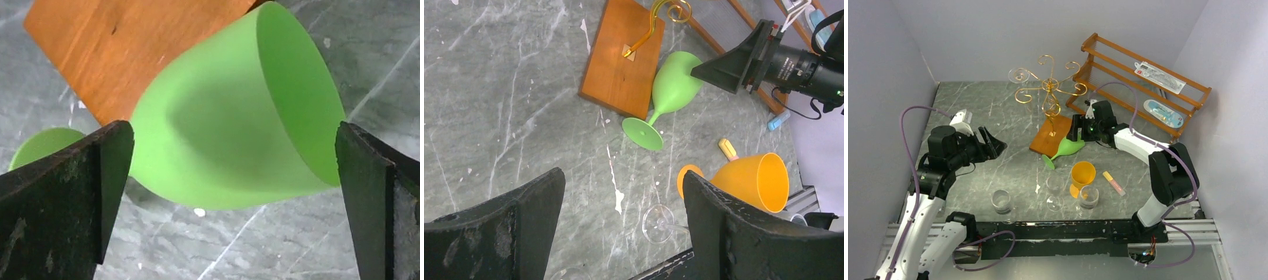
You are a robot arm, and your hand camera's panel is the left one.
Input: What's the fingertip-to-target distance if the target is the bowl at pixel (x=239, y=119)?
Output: 0.7 cm
